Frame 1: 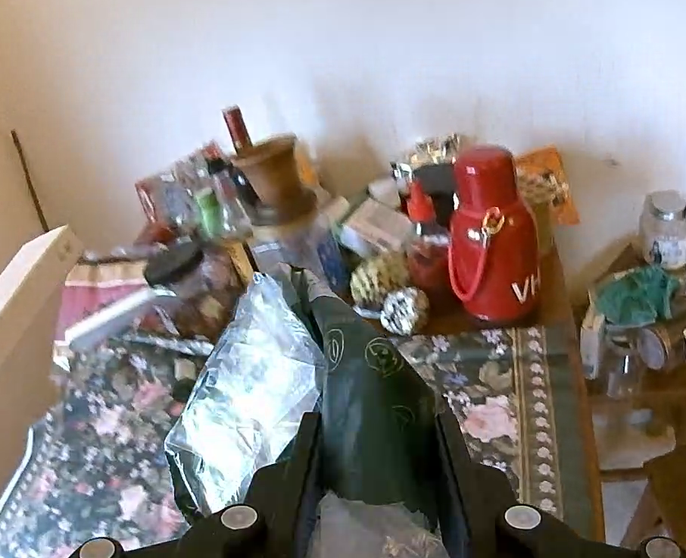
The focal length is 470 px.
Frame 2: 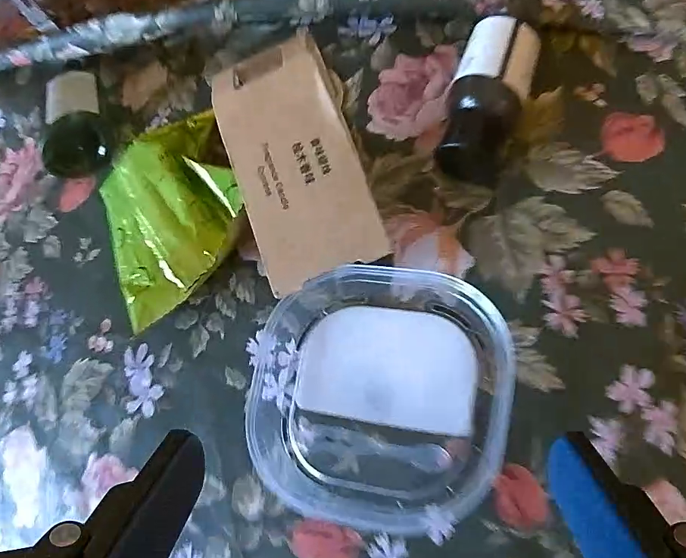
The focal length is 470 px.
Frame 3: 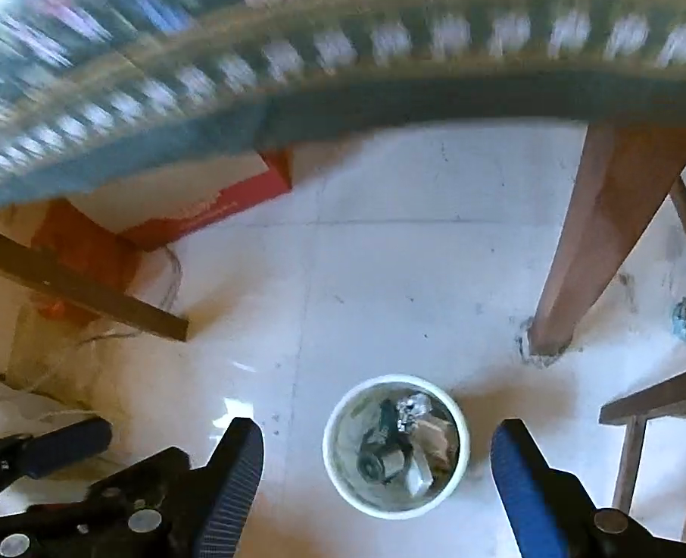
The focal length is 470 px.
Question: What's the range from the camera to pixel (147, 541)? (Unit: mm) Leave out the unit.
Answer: 66

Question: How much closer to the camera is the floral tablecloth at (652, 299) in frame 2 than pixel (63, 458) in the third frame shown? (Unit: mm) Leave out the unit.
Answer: 65

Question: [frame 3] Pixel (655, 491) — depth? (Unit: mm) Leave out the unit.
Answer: 554

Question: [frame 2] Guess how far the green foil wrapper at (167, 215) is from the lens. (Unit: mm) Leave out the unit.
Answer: 158

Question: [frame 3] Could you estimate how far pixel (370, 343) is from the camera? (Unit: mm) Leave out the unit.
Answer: 774

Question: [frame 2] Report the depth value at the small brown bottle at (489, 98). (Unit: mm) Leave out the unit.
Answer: 139

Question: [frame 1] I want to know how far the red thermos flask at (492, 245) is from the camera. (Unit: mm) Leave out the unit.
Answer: 456

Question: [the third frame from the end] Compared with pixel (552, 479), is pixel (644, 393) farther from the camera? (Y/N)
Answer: Y

